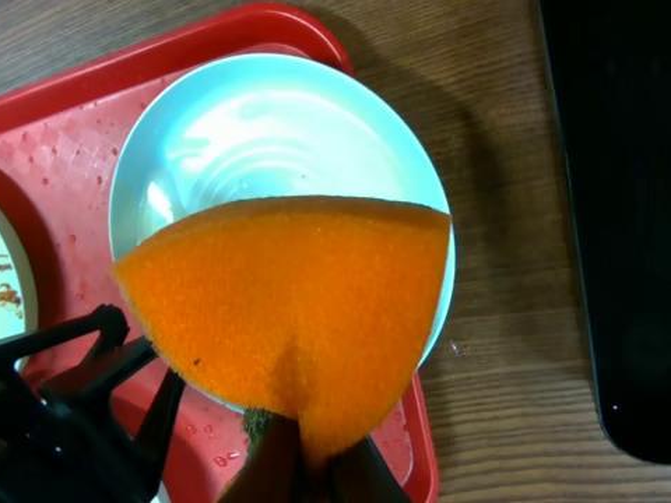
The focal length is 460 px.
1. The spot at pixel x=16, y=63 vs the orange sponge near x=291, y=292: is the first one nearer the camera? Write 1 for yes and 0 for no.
0
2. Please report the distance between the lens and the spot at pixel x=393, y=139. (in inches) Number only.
8
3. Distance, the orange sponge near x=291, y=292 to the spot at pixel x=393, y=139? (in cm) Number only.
15
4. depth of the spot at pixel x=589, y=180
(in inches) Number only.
8
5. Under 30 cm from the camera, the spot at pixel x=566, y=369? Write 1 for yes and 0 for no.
1
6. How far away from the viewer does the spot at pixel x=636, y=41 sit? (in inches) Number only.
8
